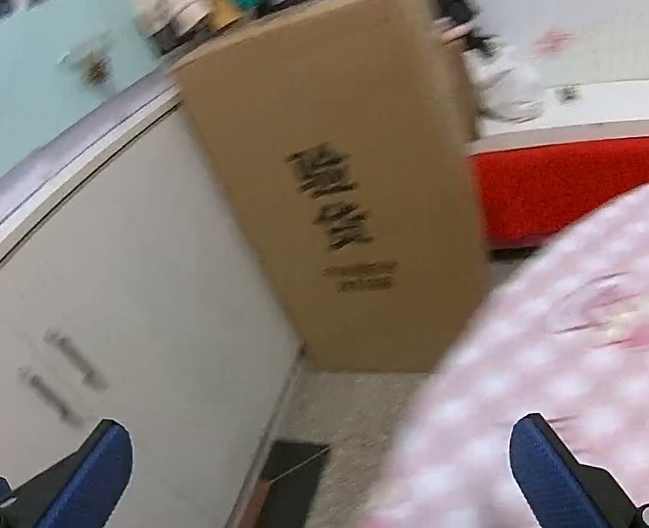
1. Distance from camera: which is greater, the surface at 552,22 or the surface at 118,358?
The surface at 552,22
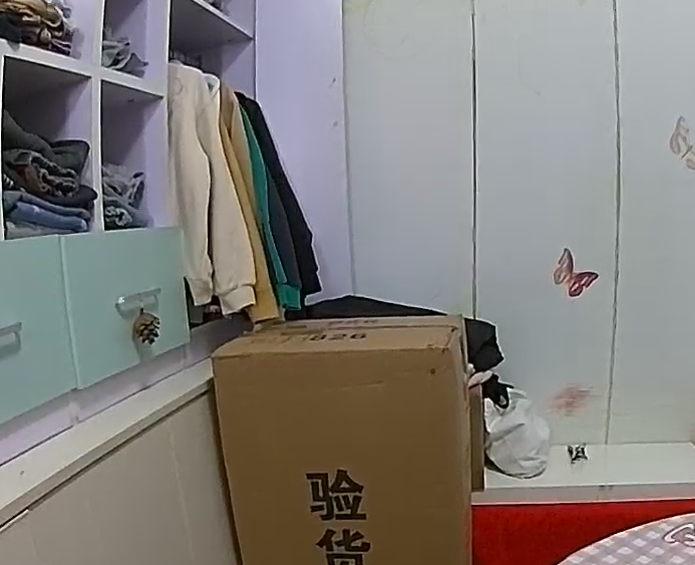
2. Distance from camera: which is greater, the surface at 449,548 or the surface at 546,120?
The surface at 546,120
